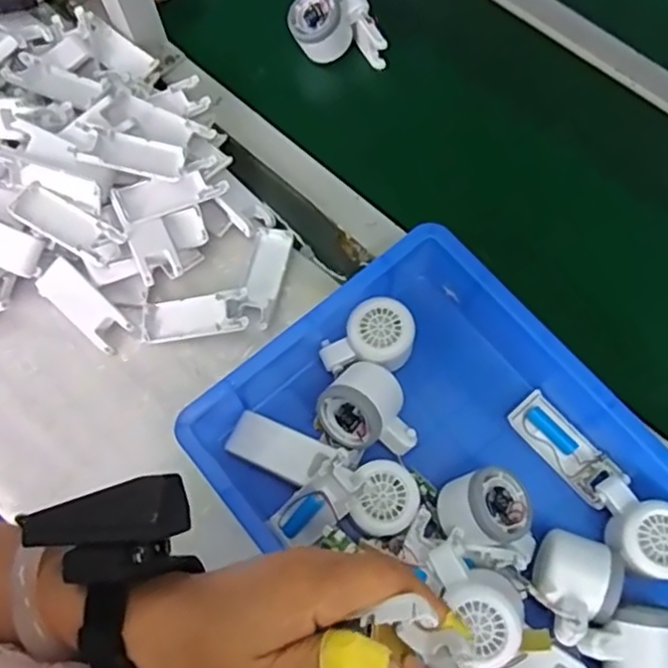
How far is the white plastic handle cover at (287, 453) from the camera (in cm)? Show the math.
Edge pixels: (233, 428), (318, 469)
Actual size ≈ 8.0 cm
Apparent size = √((318 - 233)² + (469 - 428)²) = 94 px
Focal length ≈ 660 px
Depth = focal length · actual size / apparent size = 660 · 8.0 / 94 = 56.2 cm
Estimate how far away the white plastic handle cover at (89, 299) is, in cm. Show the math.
Edge pixels: (37, 278), (115, 351)
Actual size ≈ 10.0 cm
Apparent size = √((115 - 37)² + (351 - 278)²) = 107 px
Depth = focal length · actual size / apparent size = 660 · 10.0 / 107 = 61.7 cm
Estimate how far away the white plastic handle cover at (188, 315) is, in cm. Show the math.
Edge pixels: (142, 334), (247, 317)
Actual size ≈ 10.1 cm
Apparent size = √((247 - 142)² + (334 - 317)²) = 106 px
Depth = focal length · actual size / apparent size = 660 · 10.1 / 106 = 62.9 cm
